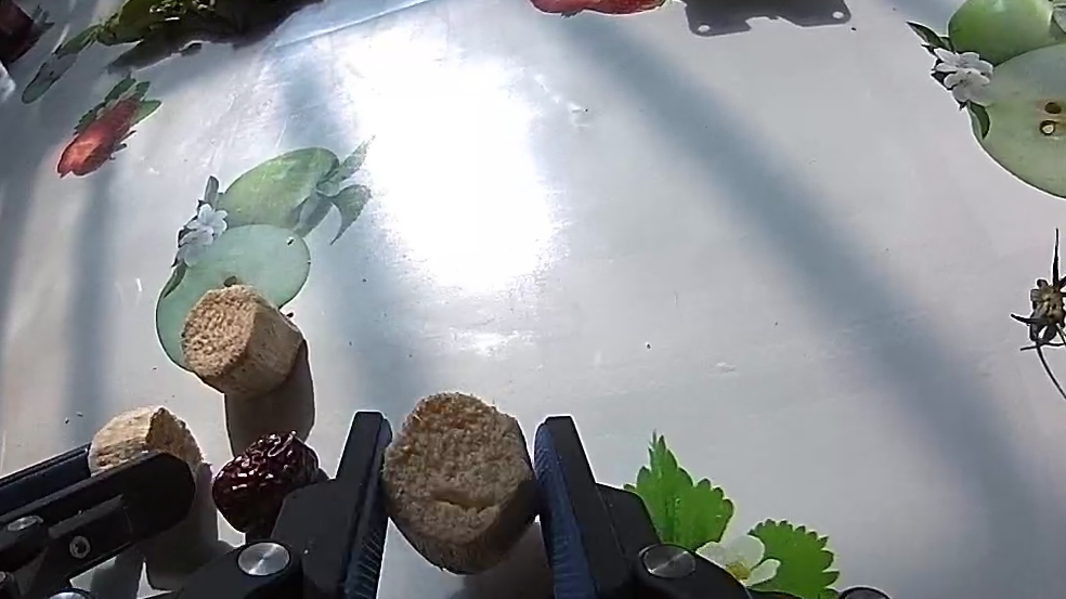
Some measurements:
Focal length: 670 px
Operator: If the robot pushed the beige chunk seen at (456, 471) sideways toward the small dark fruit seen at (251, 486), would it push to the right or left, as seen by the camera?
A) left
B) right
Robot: A
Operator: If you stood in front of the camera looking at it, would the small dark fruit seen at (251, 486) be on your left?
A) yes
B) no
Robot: B
